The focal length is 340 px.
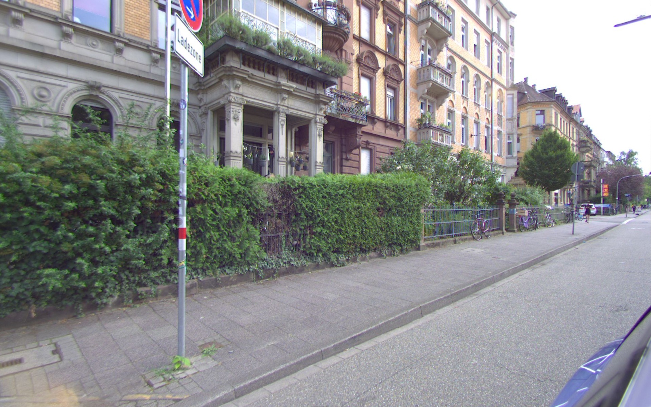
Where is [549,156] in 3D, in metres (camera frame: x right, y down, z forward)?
(23.22, -4.19, 34.25)

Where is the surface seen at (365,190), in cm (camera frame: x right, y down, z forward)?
(106, -22, 806)

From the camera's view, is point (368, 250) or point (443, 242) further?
point (443, 242)

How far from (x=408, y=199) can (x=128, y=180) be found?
6.76 m

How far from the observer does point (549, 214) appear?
20.6 meters

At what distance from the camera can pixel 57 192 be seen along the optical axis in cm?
379

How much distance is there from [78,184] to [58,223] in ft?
1.68

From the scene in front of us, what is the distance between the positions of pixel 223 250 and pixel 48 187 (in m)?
2.47

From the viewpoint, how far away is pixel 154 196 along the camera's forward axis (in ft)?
15.1

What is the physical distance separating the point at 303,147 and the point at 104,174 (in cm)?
1071

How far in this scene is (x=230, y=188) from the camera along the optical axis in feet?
18.3

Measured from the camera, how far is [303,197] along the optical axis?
6.78 meters

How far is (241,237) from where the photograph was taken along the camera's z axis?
5.81 meters

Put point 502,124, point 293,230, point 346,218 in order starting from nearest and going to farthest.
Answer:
1. point 293,230
2. point 346,218
3. point 502,124

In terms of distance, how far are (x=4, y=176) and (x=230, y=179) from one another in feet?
8.98

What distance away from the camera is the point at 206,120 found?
11356mm

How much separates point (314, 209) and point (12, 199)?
4.60 metres

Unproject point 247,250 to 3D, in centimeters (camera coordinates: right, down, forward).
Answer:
(-128, 85, 585)

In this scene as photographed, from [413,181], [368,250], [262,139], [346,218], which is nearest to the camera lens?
[346,218]

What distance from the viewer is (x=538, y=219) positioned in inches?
707

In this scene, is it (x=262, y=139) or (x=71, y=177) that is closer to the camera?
(x=71, y=177)

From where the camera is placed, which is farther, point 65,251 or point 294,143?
point 294,143

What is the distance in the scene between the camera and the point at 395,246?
899 cm
